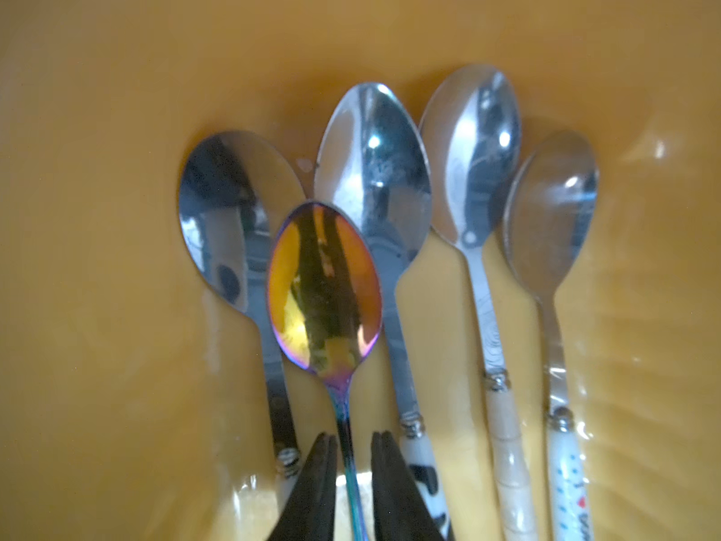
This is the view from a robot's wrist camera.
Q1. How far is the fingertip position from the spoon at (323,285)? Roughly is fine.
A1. That's about 50 millimetres.

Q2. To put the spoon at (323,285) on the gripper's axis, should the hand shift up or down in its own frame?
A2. Go up.

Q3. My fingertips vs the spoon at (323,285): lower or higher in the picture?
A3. The fingertips are lower in the picture.

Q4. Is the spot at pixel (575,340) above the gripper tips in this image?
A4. Yes.

